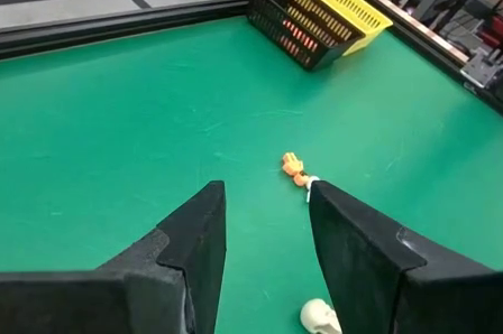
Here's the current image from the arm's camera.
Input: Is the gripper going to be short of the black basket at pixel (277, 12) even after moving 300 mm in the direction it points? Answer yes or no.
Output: yes
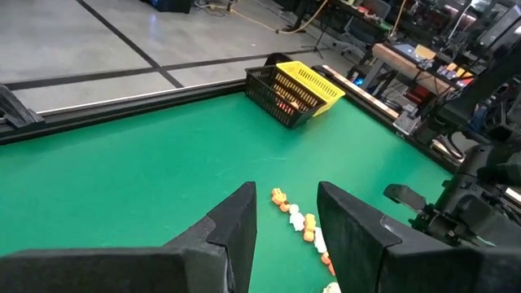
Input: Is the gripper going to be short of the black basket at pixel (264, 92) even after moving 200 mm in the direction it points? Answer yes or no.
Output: yes
